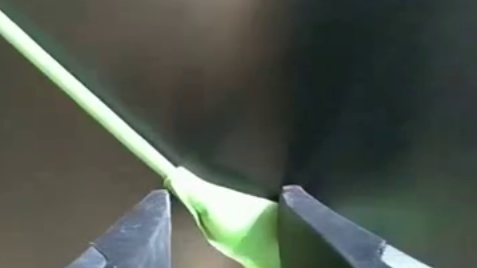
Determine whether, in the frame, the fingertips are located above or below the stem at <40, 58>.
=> Below
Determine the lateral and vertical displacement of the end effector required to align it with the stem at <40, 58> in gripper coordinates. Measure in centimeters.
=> 4.7 cm to the left; 3.7 cm up
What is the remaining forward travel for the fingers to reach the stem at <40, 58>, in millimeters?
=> About 8 mm
